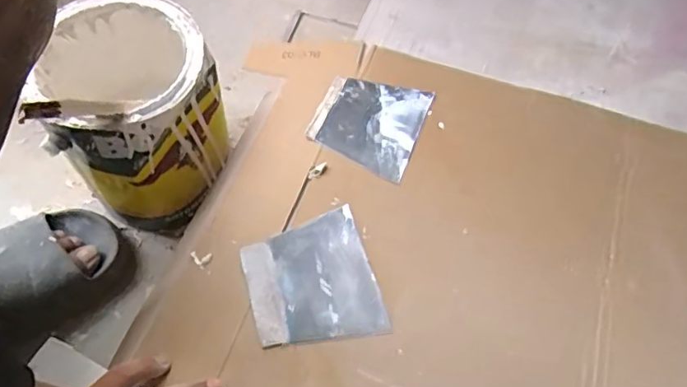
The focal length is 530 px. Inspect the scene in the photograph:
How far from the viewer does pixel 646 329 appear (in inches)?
17.14

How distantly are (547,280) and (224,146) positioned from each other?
0.369 meters

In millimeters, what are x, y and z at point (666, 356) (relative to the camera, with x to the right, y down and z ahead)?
(252, 127, 426)

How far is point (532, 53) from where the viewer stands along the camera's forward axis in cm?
59.0

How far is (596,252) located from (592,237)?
0.043ft

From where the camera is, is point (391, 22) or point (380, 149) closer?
point (380, 149)

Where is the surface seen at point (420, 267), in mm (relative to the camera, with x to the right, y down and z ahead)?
(64, 62, 453)

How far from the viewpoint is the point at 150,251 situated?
1.991 feet

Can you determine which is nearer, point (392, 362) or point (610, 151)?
point (392, 362)

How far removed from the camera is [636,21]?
0.592 meters

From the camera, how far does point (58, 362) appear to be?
379 millimetres

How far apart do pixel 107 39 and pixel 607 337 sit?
1.739 ft

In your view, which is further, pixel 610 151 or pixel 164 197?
pixel 164 197

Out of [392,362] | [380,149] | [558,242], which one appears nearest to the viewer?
[392,362]

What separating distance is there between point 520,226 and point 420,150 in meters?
0.113

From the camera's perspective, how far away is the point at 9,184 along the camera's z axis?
25.71 inches

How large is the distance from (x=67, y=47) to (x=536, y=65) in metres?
0.485

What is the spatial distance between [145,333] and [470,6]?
0.493 m

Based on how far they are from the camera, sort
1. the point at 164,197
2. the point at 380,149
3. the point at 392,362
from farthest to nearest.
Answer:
1. the point at 164,197
2. the point at 380,149
3. the point at 392,362

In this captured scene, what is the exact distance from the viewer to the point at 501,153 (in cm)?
49.7

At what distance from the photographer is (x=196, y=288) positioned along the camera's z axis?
0.442 metres

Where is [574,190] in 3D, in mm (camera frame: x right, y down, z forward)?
(206, -3, 479)

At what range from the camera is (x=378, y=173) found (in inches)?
19.30
